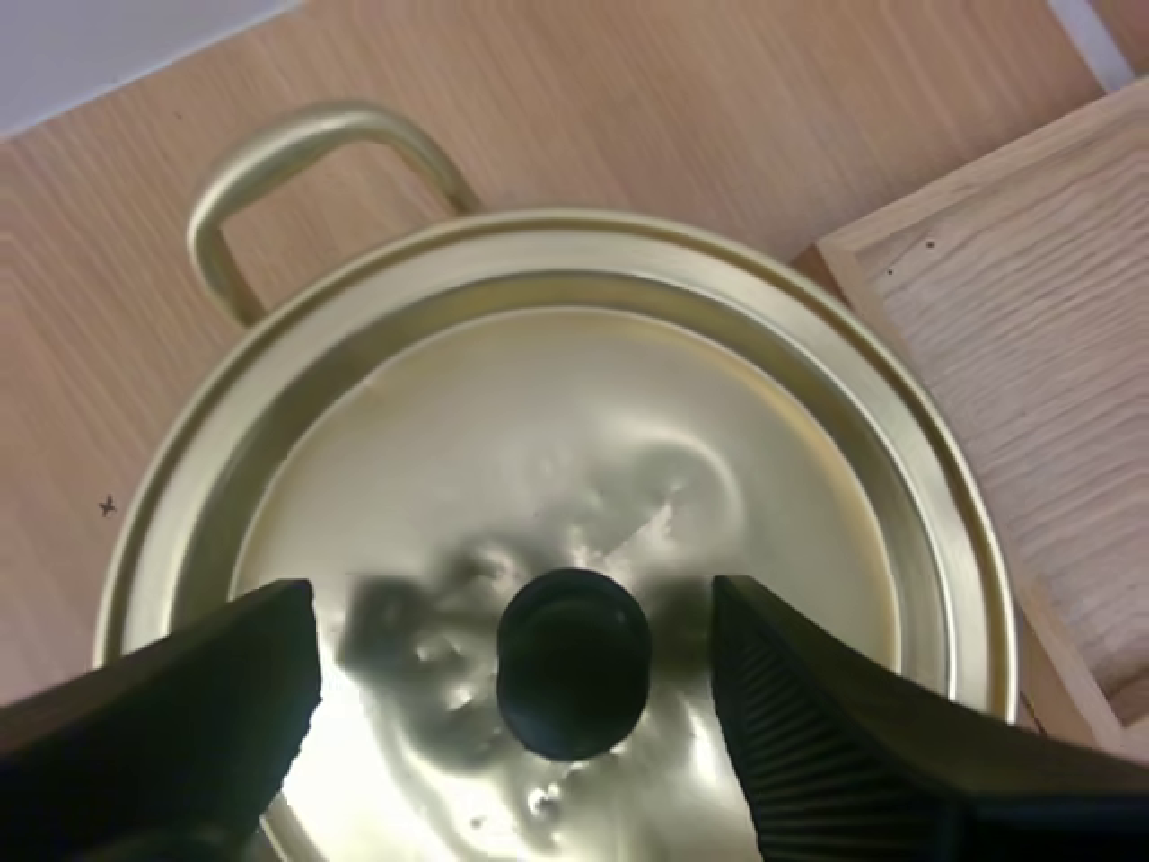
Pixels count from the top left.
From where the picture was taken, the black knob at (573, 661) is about 10.5 cm away.
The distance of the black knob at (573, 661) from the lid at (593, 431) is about 4.8 cm.
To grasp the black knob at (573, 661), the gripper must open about 2.3 cm.
